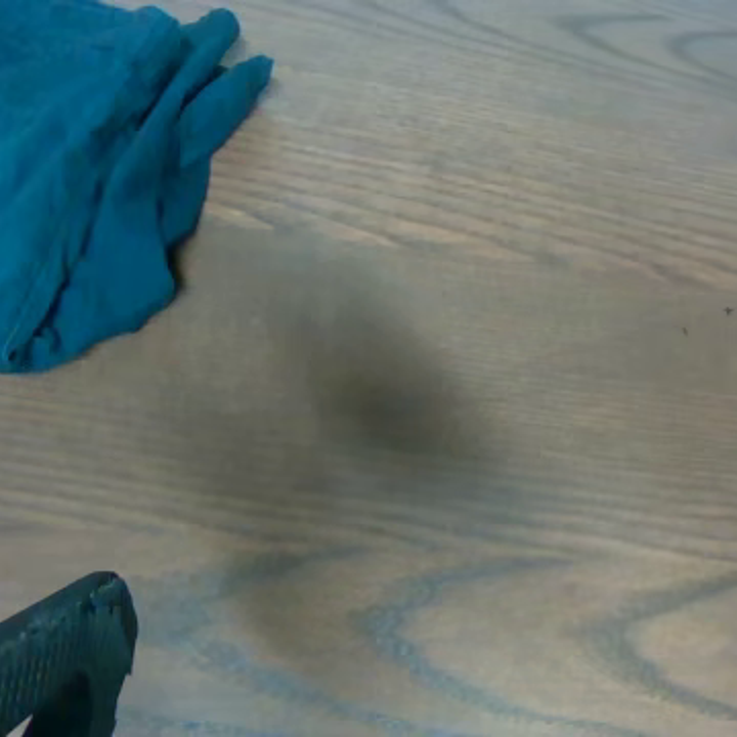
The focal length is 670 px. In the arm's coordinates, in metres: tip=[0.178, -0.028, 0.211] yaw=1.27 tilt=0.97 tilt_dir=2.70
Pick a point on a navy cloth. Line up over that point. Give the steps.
Navy cloth: pixel (13, 123)
Spot straight below the gripper: (337, 688)
Error right in the image: about -0.200 m
Error up in the image: about 0.269 m
Image right, in the arm's axes = (cos(yaw), sin(yaw)) = (cos(1.27), sin(1.27)) = (0.296, 0.955)
Image up, in the arm's axes = (-sin(yaw), cos(yaw)) = (-0.955, 0.296)
Move = error right * image right + error up * image up = -0.200 * (0.296, 0.955) + 0.269 * (-0.955, 0.296) = (-0.316, -0.111) m
Goal = tip + move = (0.178, -0.028) + (-0.316, -0.111) = (-0.138, -0.139) m
Distance to move = sqrt((-0.316)^2 + (-0.111)^2) = 0.335 m
Lined up before the move (within 0.02 m)? 0.335 >= 0.02, so no
